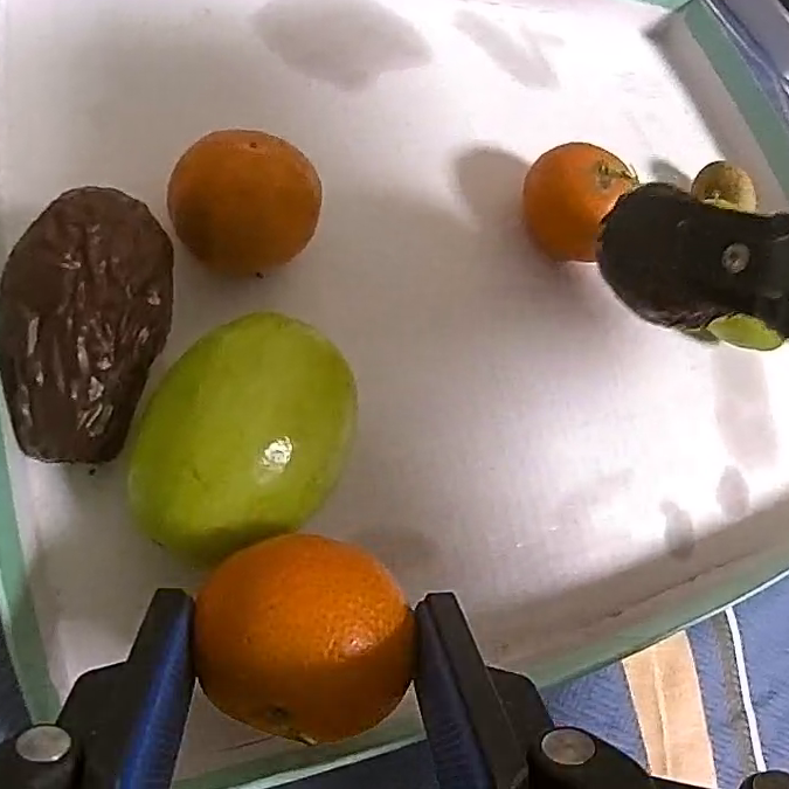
Question: A vertical partition drawn in the image halfway between the wrinkled dark avocado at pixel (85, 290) and the green mango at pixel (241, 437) splits the picture in two. Which part holds the green mango: right or left?
Answer: right

Question: If you traced a finger across the picture starting from its left side, would it hit the wrinkled dark avocado after the green mango?
Answer: no

Question: Which side border of the image, left or right, has less space between it and the white tray at pixel (599, 475)?
Answer: right

Question: If y grows downward from the top of the photo, does the wrinkled dark avocado have a smaller y than the green mango?
Answer: yes

